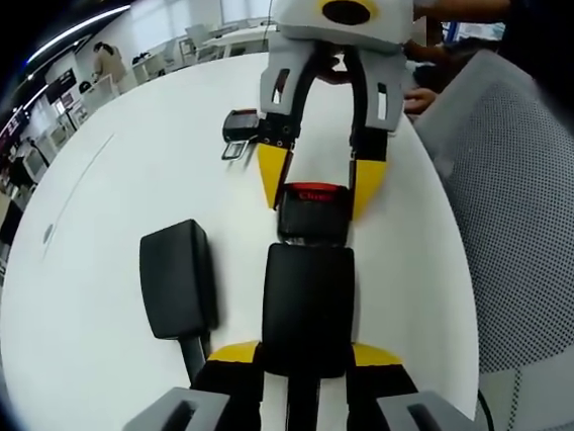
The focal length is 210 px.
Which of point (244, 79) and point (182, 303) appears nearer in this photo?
point (182, 303)

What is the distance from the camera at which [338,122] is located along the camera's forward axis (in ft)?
0.827

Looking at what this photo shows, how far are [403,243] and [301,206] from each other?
8.9cm

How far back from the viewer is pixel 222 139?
0.244 m

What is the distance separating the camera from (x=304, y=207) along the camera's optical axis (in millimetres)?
151

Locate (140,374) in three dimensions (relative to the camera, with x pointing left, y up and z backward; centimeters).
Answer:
(12.0, -11.9, -10.3)

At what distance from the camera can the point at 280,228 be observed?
152 mm

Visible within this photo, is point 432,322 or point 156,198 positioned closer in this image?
point 432,322

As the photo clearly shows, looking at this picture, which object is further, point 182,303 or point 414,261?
point 414,261

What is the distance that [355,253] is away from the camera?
153 millimetres

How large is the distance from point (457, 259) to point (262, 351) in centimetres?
17.5

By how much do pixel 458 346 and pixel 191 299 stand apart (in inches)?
7.81

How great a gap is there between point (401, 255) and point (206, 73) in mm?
587

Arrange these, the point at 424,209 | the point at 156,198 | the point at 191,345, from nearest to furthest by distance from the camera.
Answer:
1. the point at 191,345
2. the point at 424,209
3. the point at 156,198

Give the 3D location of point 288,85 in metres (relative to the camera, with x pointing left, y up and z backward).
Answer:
(0.000, 0.096, -0.137)

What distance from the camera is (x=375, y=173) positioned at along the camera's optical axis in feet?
0.461

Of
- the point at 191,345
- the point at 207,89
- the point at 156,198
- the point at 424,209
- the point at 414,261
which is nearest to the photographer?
the point at 191,345

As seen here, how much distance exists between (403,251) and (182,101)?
17.19 inches

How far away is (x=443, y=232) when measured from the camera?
0.158 metres

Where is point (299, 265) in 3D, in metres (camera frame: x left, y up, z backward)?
(-0.007, -0.028, -0.117)

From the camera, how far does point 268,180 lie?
0.160m

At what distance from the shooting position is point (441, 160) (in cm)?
21.3

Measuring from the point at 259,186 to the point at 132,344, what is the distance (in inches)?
7.12
